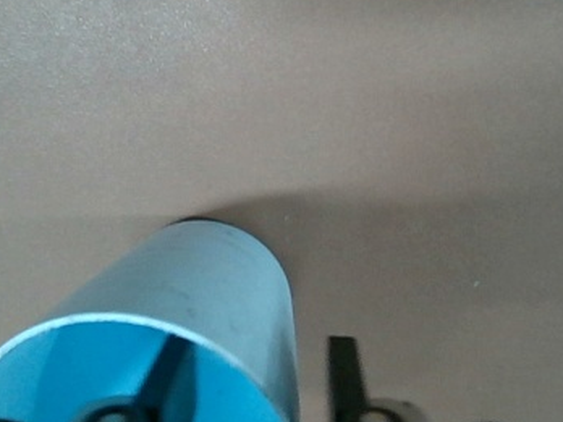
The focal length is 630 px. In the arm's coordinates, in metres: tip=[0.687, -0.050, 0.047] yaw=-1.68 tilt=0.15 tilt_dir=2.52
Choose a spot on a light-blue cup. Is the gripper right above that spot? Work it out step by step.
Light-blue cup: at (209, 303)
Going straight down, the gripper lands at: (277, 317)
Error right in the picture ≈ -0.006 m
Error up in the picture ≈ 0.038 m
Picture right, in the arm's axes = (cos(yaw), sin(yaw)) = (cos(-1.68), sin(-1.68)) = (-0.109, -0.994)
Picture up, in the arm's axes = (-sin(yaw), cos(yaw)) = (0.994, -0.109)
Move = error right × picture right + error up × picture up = -0.006 × (-0.109, -0.994) + 0.038 × (0.994, -0.109) = (0.038, 0.002) m
Target = tip + move = (0.687, -0.050) + (0.038, 0.002) = (0.725, -0.048) m
Length of the move = √(0.038² + 0.002²) = 0.038 m
Lined up (within 0.02 m)? 0.038 ≥ 0.02, so no
